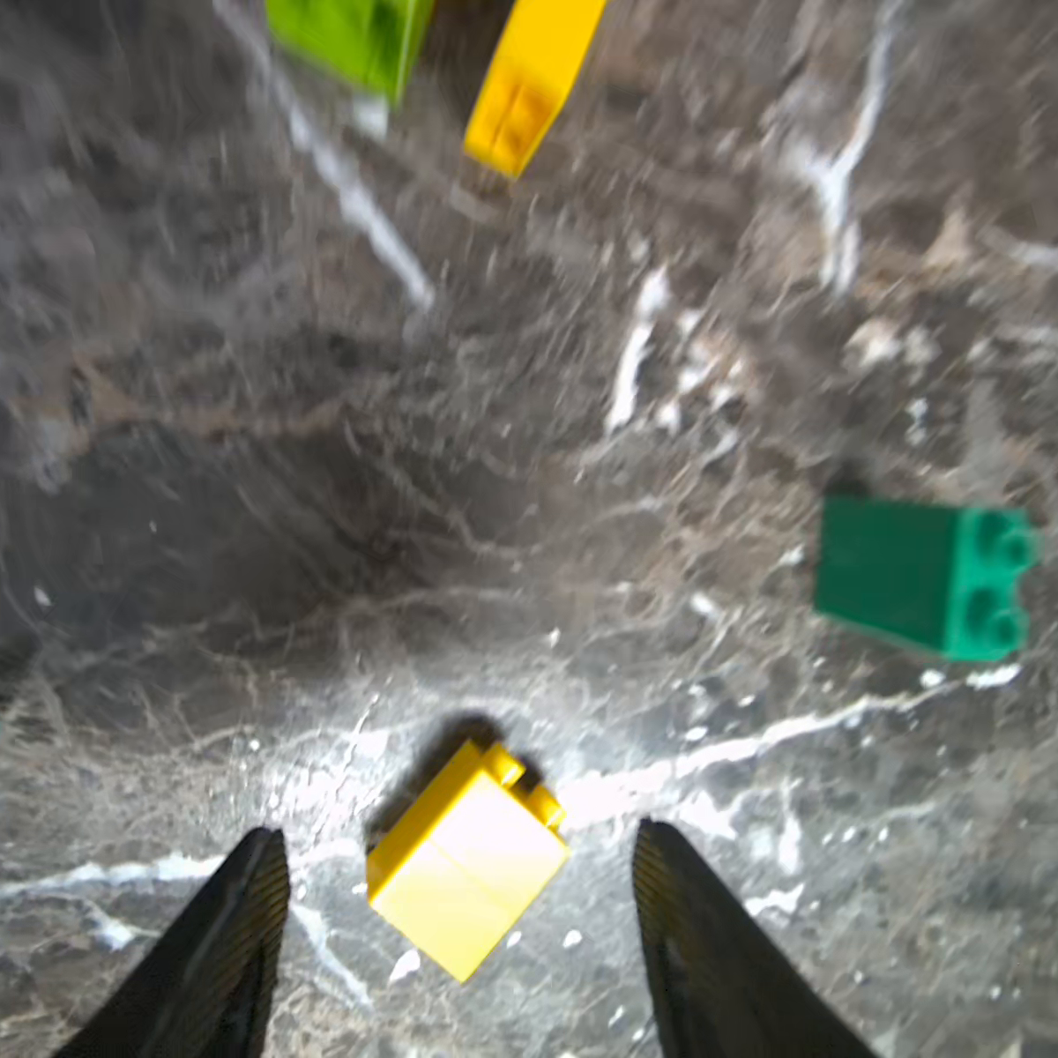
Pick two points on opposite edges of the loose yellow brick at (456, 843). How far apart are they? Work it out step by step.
True size ~ 3.6 cm
Opposite edges: (411, 804), (529, 906)
Apparent size = sqrt((529 - 411)**2 + (906 - 804)**2) = 156 px
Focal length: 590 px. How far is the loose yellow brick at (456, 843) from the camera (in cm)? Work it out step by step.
Distance = focal length * true size / apparent size = 590 * 3.6 / 156 = 13.6 cm
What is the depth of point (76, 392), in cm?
13.1
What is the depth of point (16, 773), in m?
0.14
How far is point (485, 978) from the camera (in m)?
0.16
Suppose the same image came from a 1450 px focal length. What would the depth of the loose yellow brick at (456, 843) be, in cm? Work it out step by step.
Distance = focal length * true size / apparent size = 1450 * 3.6 / 156 = 33.5 cm
